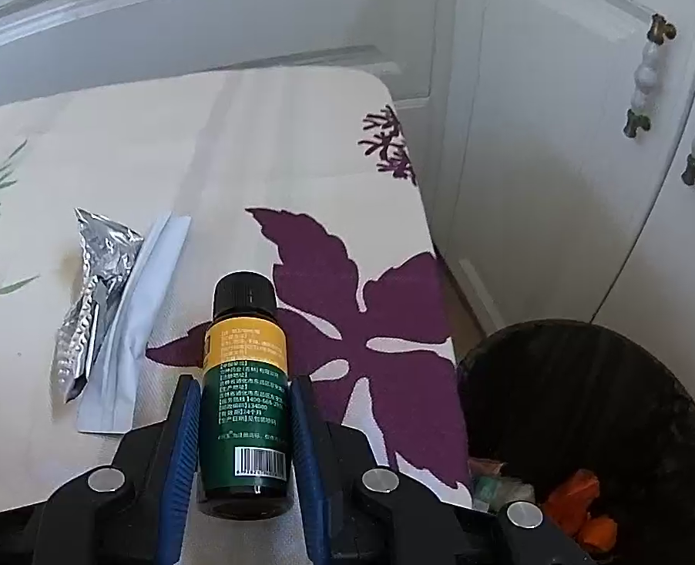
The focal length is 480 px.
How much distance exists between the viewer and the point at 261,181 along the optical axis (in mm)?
218

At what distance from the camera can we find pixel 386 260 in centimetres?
18.5

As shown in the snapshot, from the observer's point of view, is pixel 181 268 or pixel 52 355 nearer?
pixel 52 355

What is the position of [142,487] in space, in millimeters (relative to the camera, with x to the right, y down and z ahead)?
(-35, 38, 74)

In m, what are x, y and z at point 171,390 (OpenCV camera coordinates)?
(-0.056, 0.035, 0.143)

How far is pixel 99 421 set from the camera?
133 millimetres

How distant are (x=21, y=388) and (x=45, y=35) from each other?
513mm

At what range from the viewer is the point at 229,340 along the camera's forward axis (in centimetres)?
12.3

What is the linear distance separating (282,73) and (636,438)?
0.440 m

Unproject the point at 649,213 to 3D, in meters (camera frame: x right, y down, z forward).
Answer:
(0.305, -0.064, 0.399)

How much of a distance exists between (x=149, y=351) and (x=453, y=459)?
0.107 metres

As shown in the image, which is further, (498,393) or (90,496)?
(498,393)

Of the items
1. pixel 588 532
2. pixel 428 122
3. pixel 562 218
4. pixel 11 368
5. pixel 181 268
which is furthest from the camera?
pixel 428 122

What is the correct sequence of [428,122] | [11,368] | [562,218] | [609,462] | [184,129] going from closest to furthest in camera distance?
[11,368]
[184,129]
[609,462]
[562,218]
[428,122]

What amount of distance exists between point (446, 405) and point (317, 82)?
9.14 inches

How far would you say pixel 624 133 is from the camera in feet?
1.214

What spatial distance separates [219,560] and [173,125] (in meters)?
0.238

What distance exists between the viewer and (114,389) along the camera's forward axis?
141 millimetres

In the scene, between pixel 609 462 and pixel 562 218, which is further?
pixel 562 218

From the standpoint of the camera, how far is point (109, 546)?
2.39 inches

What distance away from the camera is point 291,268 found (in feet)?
0.593

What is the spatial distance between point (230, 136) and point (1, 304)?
0.491ft

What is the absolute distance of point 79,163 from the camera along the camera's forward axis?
0.234m
